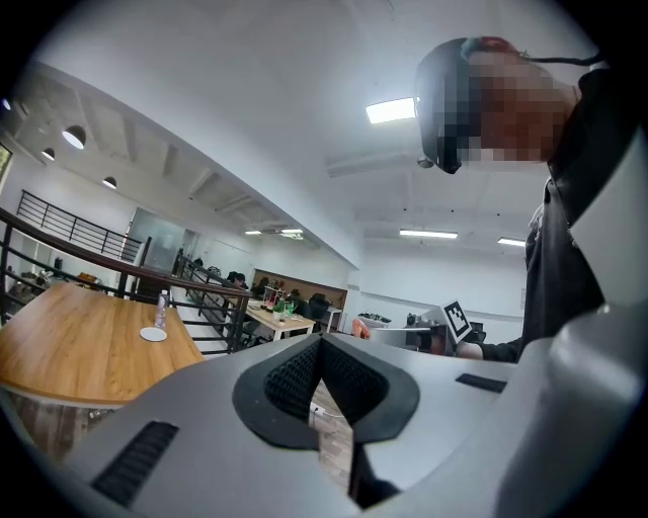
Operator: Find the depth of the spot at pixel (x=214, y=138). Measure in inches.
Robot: I'd say 36.4 in.
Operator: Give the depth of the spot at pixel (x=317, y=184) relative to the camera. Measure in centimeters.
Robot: About 217.0 cm.
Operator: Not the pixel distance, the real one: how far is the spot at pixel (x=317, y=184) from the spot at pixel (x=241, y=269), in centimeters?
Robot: Roughly 474.8 cm in a straight line.
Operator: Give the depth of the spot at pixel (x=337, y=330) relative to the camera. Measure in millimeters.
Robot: It's about 3879 mm away.
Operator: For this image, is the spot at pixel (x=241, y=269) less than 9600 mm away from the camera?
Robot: Yep.
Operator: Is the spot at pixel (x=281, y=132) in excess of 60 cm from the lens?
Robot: Yep.
